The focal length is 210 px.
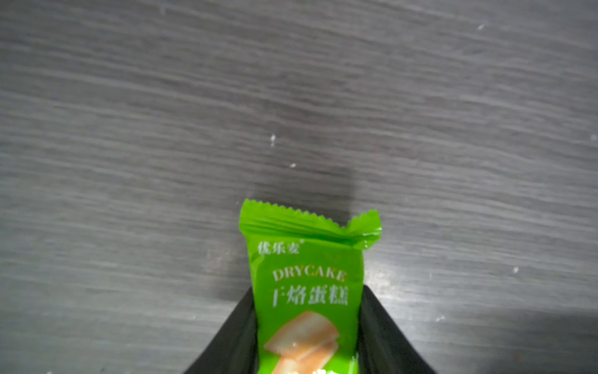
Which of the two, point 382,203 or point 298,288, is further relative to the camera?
point 382,203

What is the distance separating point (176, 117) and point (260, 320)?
0.239 ft

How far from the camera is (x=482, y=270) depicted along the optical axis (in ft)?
0.322

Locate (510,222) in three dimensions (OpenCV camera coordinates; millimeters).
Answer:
(94, 17, 93)

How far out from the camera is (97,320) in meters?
0.095

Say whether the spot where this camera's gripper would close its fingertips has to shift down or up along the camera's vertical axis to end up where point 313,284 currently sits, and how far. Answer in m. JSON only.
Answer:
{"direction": "up", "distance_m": 0.020}

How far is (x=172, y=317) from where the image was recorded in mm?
96

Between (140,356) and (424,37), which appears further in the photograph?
(140,356)

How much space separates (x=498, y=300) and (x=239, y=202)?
0.132 meters

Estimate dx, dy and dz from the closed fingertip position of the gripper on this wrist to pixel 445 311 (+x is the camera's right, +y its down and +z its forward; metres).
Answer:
(0.071, 0.009, 0.007)

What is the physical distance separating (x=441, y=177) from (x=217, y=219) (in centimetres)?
9.5

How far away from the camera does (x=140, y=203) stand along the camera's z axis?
0.276ft

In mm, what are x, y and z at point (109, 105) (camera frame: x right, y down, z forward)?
(-70, -26, 76)

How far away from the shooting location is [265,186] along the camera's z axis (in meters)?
0.085

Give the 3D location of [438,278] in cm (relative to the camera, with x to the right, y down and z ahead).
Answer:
(6.5, 4.2, 9.8)

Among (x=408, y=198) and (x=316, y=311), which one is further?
(x=408, y=198)

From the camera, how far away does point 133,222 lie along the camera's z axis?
0.281 feet

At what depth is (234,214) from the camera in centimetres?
8.7

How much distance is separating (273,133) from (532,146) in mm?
106

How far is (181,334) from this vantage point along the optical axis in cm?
9.8

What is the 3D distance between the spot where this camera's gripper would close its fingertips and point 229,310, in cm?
3.4

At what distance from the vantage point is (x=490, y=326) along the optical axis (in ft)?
0.347

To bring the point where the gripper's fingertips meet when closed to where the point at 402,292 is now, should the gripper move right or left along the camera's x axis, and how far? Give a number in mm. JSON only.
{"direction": "right", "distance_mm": 48}

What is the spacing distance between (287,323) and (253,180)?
0.159ft

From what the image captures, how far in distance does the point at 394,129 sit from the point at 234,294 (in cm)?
9.6
